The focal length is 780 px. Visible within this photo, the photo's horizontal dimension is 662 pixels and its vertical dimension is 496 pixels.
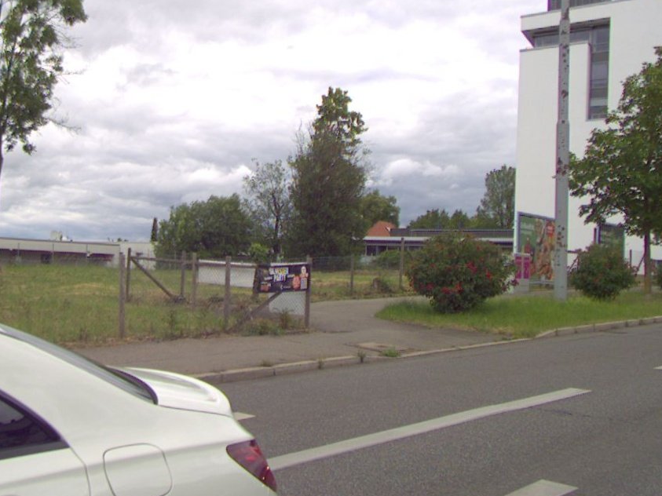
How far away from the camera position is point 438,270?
1874 cm

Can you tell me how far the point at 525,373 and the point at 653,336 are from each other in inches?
276

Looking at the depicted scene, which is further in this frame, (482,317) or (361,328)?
(482,317)

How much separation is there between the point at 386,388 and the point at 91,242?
189ft

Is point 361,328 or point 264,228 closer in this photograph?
point 361,328

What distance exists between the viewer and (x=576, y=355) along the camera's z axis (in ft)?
43.8

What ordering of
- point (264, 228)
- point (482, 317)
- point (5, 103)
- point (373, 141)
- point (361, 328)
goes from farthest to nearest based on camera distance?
point (373, 141)
point (264, 228)
point (5, 103)
point (482, 317)
point (361, 328)

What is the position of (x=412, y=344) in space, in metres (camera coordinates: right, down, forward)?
(1.29, 1.56, 13.64)

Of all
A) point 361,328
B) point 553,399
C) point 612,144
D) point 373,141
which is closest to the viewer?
point 553,399

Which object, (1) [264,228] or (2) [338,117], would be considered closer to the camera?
(1) [264,228]

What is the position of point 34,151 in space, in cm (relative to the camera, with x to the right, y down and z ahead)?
(-1222, -393, 3082)

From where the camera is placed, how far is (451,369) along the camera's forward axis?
1125 cm

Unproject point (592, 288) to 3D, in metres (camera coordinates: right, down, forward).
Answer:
(7.81, 1.22, 26.53)

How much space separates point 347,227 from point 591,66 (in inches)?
1210

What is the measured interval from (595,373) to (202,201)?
151ft

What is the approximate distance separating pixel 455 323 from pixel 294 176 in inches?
1721

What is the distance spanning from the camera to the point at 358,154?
67.9 m

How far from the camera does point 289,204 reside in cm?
6034

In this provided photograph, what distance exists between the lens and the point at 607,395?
948 centimetres

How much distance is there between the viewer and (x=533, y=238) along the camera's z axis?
35.2 metres

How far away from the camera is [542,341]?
50.9 ft

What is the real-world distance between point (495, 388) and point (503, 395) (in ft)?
1.38

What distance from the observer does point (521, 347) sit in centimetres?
1455
